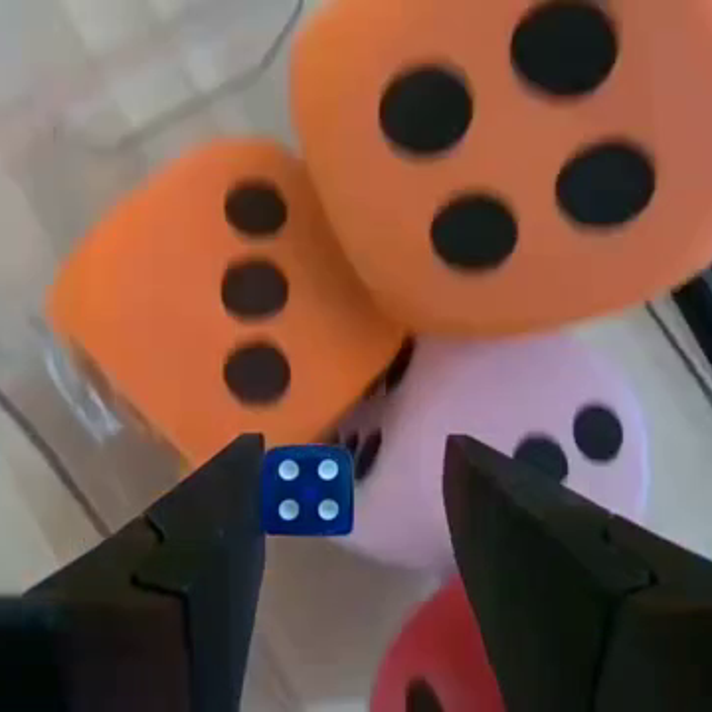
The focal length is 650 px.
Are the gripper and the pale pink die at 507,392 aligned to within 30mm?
no
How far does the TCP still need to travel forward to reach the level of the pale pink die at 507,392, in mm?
48
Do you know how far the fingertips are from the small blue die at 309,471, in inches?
0.7
